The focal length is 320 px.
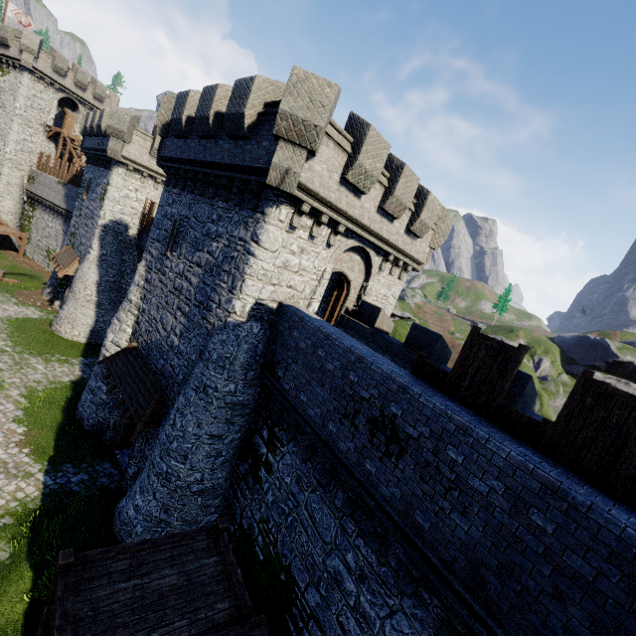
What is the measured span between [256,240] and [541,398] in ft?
173

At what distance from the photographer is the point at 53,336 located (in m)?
24.0

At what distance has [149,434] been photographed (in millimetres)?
13656

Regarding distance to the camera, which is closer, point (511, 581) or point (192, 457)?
point (511, 581)

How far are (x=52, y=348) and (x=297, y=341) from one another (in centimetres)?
2180

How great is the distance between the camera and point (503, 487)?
5.29 meters

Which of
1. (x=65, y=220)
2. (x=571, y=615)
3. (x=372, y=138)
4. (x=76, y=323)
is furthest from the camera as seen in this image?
(x=65, y=220)

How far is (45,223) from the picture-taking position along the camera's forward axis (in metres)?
37.0

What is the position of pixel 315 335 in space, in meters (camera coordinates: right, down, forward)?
(-0.08, 0.53, 9.78)

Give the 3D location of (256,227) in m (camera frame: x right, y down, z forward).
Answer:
(-2.04, -3.04, 10.64)

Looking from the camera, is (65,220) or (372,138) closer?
(372,138)

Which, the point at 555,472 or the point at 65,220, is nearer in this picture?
the point at 555,472

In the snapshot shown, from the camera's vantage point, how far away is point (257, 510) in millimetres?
11062

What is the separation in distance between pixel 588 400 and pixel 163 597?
10.1 meters

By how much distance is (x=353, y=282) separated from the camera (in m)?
14.9

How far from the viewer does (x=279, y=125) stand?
9156mm

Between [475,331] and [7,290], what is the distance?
1496 inches

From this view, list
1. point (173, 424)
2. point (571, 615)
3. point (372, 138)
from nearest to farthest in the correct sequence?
point (571, 615), point (372, 138), point (173, 424)

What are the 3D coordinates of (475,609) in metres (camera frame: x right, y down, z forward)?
(2.57, 4.76, 5.19)

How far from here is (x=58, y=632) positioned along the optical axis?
636 cm

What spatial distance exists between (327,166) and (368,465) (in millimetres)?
8919

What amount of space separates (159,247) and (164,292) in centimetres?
263

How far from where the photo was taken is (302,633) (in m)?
8.50
